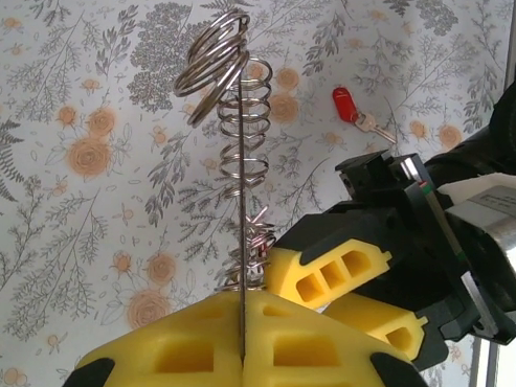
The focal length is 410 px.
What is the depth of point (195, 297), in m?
0.394
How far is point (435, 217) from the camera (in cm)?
17.8
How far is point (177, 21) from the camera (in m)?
0.507
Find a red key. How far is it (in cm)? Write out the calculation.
Location: (345, 105)
Endpoints: (338, 88), (352, 123)
Size in pixels = sqrt((352 - 338)^2 + (123 - 88)^2) = 38 px
True size ≈ 4.6 cm
Distance = focal length * true size / size in pixels = 410 * 4.6 / 38 = 49.6 cm
